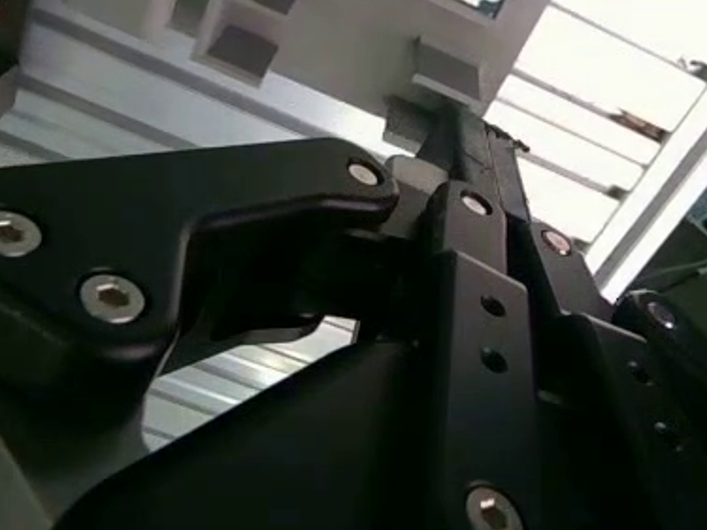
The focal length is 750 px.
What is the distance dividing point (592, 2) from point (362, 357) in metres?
0.304

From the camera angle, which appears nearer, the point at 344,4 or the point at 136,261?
the point at 136,261

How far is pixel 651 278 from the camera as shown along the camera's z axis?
1.414m

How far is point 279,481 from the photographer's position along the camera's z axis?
6.8cm

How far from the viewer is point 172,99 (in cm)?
39.3

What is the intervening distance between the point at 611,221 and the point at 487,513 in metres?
0.370

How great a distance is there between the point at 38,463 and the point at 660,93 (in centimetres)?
35.8

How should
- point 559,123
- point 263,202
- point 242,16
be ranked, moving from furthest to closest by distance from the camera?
point 559,123 → point 242,16 → point 263,202

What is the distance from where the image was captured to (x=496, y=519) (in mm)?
67

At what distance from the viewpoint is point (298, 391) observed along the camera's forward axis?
79 mm

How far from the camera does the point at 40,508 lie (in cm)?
6.6

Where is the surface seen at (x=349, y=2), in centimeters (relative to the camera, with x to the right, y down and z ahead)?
(-0.2, -12.4, 34.3)

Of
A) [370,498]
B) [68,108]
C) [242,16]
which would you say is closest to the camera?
[370,498]

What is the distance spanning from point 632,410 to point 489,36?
0.953 feet

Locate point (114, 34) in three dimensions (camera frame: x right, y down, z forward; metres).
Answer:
(-0.120, -0.116, 0.374)

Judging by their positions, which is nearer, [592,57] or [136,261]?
[136,261]

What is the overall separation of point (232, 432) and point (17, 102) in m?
0.387

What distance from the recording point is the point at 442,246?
0.342ft

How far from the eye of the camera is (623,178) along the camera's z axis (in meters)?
0.392

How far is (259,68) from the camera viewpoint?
13.27 inches

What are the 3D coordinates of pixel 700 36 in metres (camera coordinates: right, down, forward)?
(0.168, -0.110, 0.339)

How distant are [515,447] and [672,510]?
0.68 inches

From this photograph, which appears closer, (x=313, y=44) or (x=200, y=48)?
(x=200, y=48)
